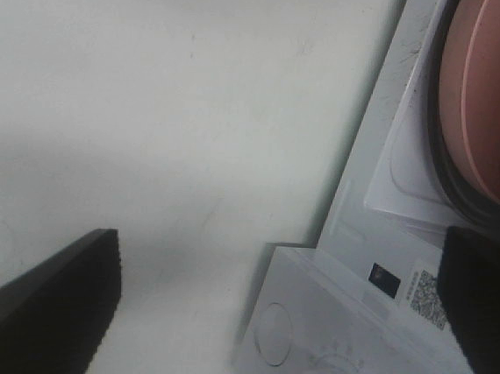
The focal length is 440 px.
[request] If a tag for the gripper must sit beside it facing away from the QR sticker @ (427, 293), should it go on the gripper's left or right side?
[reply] left
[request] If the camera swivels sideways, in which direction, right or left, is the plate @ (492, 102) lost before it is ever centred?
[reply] left
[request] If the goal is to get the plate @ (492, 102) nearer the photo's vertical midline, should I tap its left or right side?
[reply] right
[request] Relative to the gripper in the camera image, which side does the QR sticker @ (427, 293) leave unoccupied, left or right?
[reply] left
